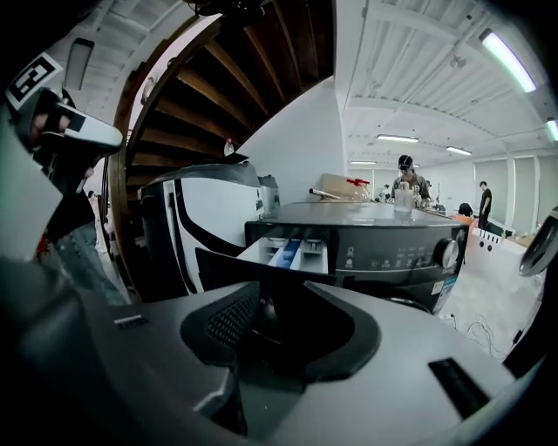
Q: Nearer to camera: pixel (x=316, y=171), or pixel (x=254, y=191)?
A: Pixel (x=254, y=191).
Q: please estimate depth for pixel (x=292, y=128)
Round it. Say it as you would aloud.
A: Fifty-eight inches.
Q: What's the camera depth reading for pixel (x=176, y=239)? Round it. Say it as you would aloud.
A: Nineteen inches.
